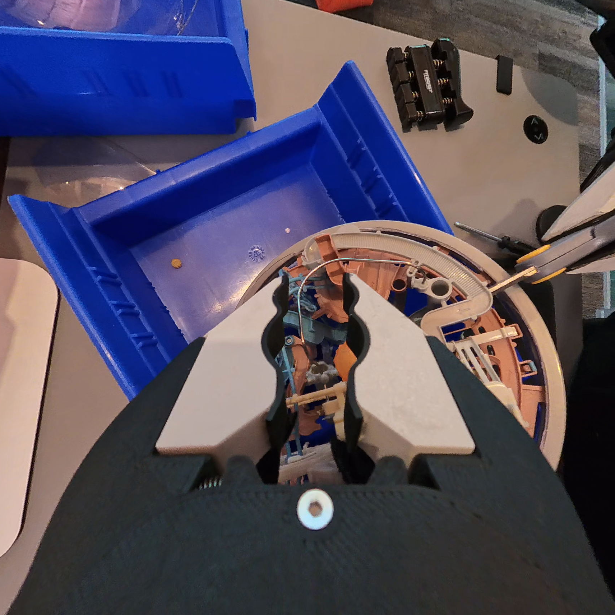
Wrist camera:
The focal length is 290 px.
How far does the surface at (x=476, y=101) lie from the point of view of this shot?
0.325 metres.

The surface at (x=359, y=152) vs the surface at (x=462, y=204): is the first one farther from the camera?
No.

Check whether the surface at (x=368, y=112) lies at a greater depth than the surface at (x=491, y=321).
Yes.

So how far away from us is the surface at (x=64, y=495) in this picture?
0.057 metres.

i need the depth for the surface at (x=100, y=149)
0.256 metres.

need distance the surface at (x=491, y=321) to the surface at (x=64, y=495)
0.185 metres.

